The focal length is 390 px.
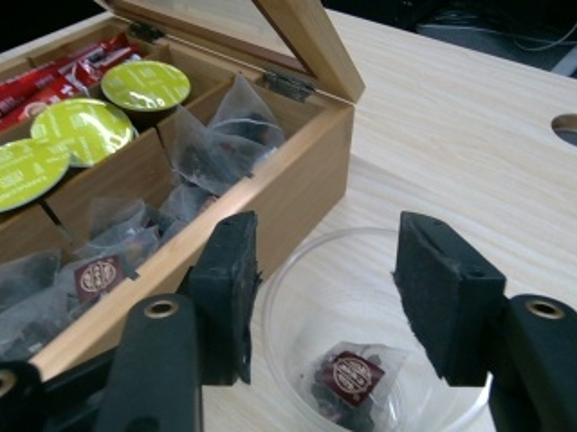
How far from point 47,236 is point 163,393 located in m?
0.174

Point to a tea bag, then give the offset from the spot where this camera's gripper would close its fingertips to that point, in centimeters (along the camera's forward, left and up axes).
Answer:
(350, 373), offset (5.1, -1.6, -6.0)

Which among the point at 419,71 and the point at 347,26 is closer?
the point at 419,71

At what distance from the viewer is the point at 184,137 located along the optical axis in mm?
212

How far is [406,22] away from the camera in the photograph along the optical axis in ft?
5.577

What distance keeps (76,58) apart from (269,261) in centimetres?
18.9

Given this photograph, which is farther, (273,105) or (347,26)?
(347,26)

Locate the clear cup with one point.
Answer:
(291, 297)

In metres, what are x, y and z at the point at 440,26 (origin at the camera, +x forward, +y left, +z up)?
(1.882, -0.741, 0.924)

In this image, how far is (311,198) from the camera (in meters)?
0.235

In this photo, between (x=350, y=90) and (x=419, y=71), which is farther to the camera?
(x=419, y=71)

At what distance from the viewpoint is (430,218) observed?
95 mm

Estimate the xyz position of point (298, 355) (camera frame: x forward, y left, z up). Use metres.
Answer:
(0.208, -0.005, -0.074)

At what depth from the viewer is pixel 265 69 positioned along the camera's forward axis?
245 millimetres

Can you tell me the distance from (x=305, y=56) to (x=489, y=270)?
0.491 feet

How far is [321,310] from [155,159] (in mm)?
129

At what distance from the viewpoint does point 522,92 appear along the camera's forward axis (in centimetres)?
36.5

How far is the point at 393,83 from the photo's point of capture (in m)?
0.379

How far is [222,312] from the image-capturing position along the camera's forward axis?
2.82 inches
